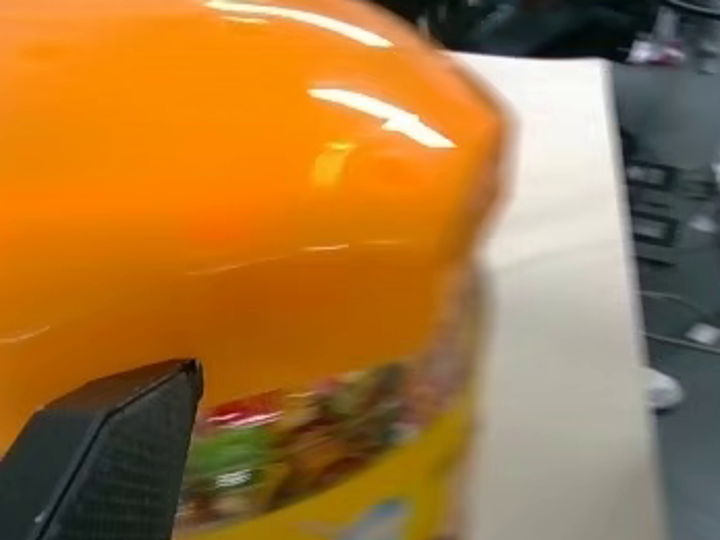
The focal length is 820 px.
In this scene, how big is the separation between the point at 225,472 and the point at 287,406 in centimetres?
1.2

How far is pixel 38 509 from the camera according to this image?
2.52 inches

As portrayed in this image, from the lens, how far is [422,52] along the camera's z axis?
131 millimetres

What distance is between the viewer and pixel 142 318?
0.299ft

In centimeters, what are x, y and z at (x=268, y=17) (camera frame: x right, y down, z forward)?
(-1.2, -3.4, 11.5)

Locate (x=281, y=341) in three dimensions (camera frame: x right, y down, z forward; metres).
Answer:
(-0.010, 0.009, 0.102)

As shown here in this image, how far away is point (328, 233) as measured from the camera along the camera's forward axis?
9.8cm

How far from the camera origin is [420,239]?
10.5 cm

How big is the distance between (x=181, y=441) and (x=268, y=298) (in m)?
0.019

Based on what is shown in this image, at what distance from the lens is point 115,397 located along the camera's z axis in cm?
8.2

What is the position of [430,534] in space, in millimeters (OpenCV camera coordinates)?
(13, 48, 144)

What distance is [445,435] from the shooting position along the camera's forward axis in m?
0.137

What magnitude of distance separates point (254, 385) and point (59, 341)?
0.025 m

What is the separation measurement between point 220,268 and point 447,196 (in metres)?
0.033

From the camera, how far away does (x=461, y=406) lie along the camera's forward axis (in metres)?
0.142

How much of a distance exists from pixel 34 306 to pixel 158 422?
0.058ft

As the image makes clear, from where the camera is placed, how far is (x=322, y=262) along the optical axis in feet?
0.324
